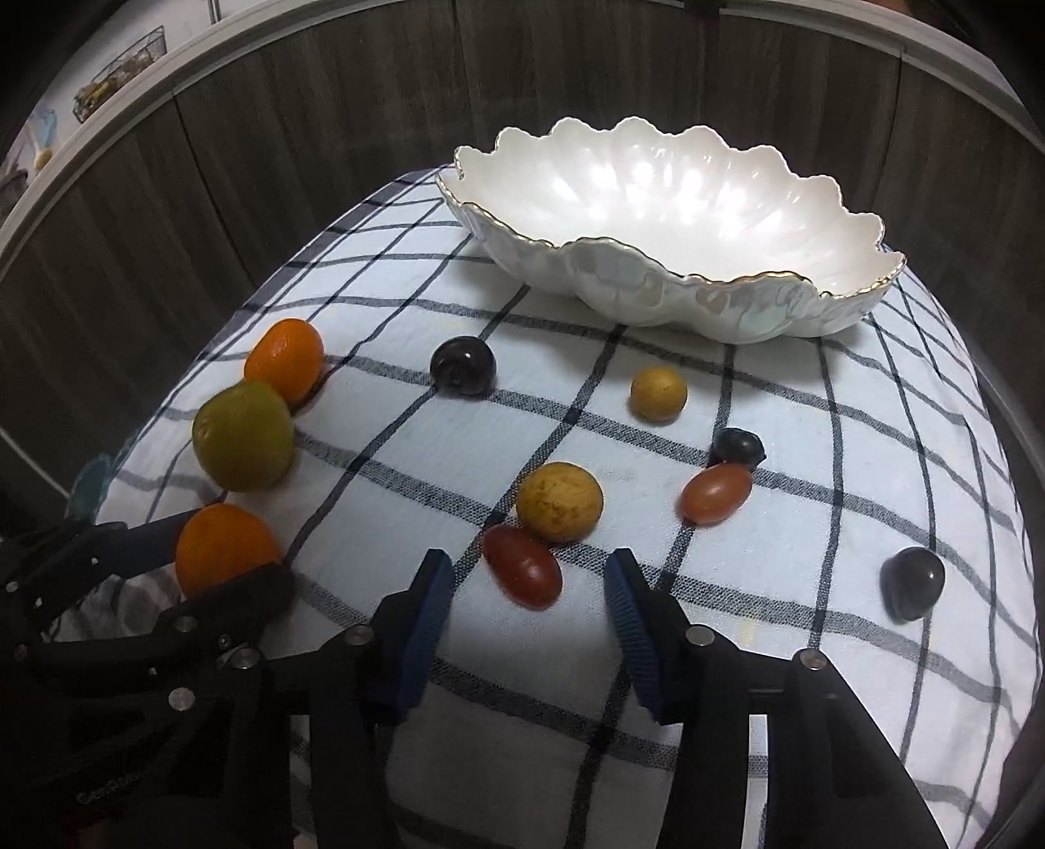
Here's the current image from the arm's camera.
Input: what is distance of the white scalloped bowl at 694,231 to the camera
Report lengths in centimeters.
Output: 24.6 centimeters.
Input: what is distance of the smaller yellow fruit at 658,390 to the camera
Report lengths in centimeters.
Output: 14.8 centimeters.
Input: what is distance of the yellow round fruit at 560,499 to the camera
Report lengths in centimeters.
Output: 11.9 centimeters.
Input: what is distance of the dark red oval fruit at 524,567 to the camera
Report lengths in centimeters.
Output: 11.7 centimeters.
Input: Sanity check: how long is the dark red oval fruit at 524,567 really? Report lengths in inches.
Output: 1.2 inches.
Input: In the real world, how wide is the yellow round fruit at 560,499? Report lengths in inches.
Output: 1.0 inches.
